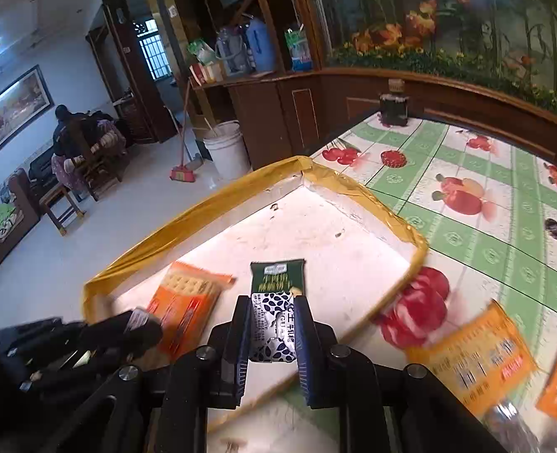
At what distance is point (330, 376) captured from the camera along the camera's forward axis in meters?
0.07

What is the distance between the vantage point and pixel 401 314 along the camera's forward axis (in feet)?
0.61

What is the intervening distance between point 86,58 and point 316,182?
5.14 metres

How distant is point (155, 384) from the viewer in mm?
61

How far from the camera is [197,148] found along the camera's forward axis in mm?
2406

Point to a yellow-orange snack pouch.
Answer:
(475, 363)

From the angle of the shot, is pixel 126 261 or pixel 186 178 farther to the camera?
pixel 186 178

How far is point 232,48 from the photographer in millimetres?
1262

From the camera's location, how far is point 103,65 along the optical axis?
117.78 inches

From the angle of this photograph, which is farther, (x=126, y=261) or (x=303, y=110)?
(x=303, y=110)

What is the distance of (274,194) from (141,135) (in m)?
3.96

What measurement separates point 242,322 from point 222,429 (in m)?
0.13

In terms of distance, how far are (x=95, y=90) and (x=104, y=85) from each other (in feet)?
0.63

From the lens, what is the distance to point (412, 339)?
16.8cm

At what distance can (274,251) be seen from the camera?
0.848 ft

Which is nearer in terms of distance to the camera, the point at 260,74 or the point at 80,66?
the point at 260,74

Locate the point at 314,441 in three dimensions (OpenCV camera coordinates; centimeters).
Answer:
(2.7, 14.7, 12.9)

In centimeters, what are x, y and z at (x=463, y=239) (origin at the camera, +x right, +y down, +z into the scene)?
(19.9, 1.1, 22.3)
